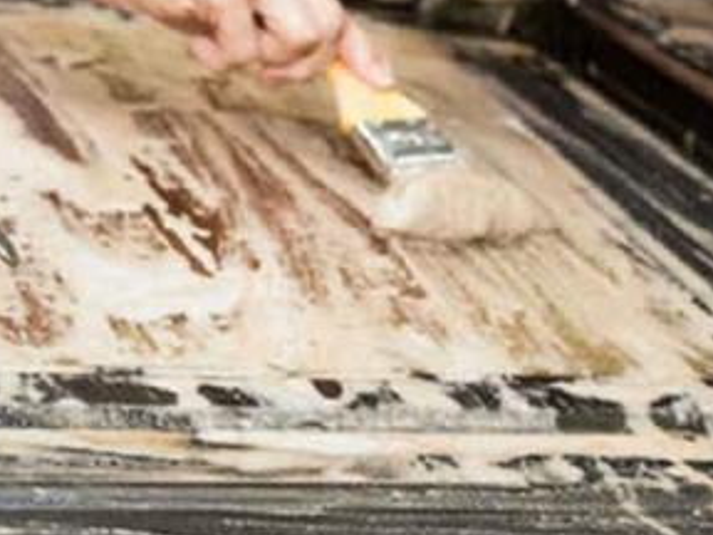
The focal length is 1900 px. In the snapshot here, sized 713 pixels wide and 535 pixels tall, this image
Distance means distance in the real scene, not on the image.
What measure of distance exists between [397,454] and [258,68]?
1.23ft

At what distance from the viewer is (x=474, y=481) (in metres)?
0.71

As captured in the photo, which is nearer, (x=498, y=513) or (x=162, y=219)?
(x=498, y=513)

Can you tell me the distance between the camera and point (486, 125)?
116cm

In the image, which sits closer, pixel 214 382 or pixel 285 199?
pixel 214 382

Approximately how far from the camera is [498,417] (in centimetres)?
76

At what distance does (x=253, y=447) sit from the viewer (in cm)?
72

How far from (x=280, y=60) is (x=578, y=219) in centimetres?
18

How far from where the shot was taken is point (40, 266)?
86 centimetres

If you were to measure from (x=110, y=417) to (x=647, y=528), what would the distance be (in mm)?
207

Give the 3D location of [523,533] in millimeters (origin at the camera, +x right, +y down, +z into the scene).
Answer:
(58, 92, 670)

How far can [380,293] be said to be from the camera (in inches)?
34.5

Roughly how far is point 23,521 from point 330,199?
376mm

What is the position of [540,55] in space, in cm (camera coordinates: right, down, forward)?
(14, -16, 139)

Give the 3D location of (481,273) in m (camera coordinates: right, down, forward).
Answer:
(0.06, 0.00, 0.91)

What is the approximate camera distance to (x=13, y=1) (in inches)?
50.0

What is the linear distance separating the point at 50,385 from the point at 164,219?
197 millimetres

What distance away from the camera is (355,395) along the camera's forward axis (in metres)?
0.77

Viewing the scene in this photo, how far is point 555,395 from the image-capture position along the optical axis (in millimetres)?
782

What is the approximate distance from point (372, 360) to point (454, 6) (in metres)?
0.72
